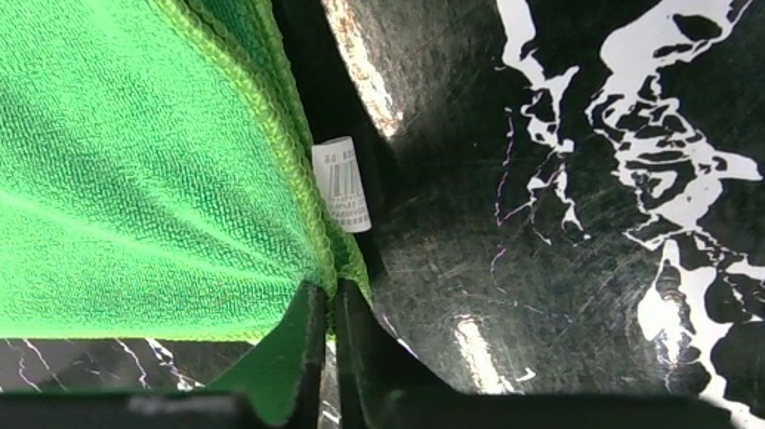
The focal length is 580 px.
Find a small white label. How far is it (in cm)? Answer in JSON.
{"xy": [333, 159], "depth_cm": 14.0}
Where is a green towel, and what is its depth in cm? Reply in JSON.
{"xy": [83, 130], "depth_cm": 15.2}
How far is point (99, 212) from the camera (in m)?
0.162
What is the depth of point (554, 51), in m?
0.115
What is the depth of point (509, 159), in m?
0.131
